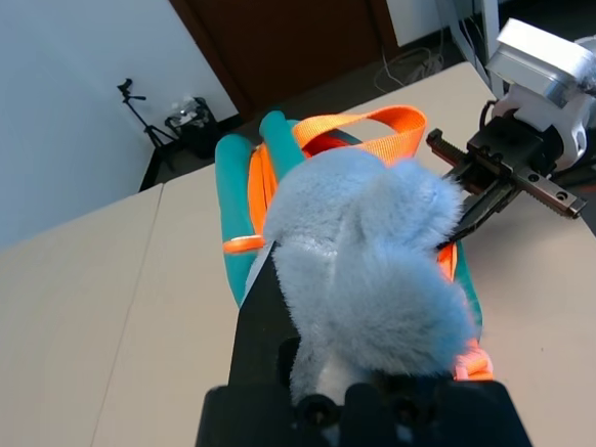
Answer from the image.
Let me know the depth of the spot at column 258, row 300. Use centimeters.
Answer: 9 centimeters.
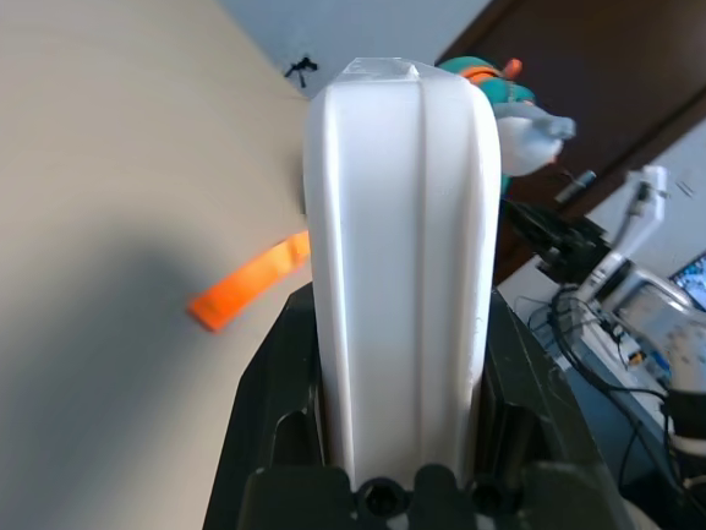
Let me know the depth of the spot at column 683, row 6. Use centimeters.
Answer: 165 centimeters.
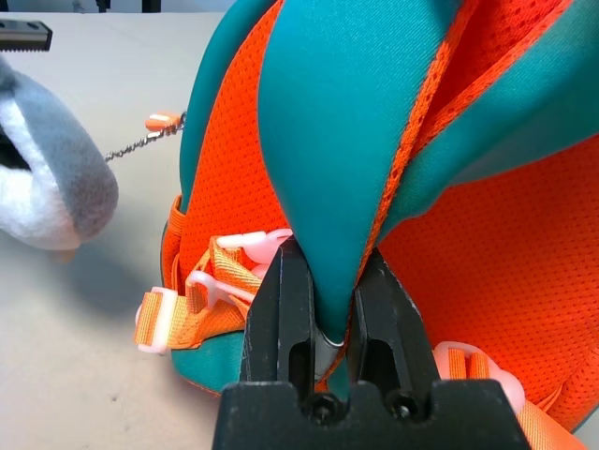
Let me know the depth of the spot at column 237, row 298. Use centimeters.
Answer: 14 centimeters.
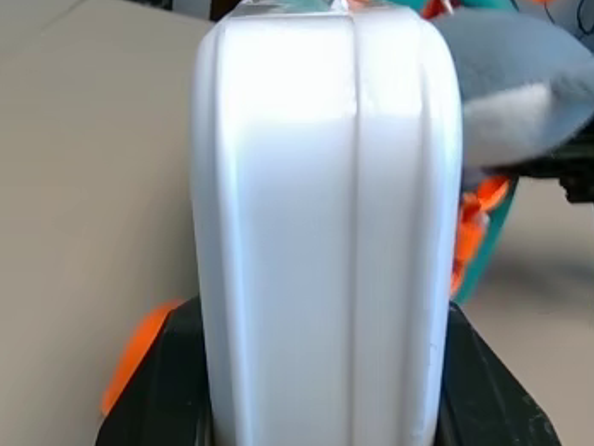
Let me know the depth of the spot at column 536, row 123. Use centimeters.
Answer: 29 centimeters.
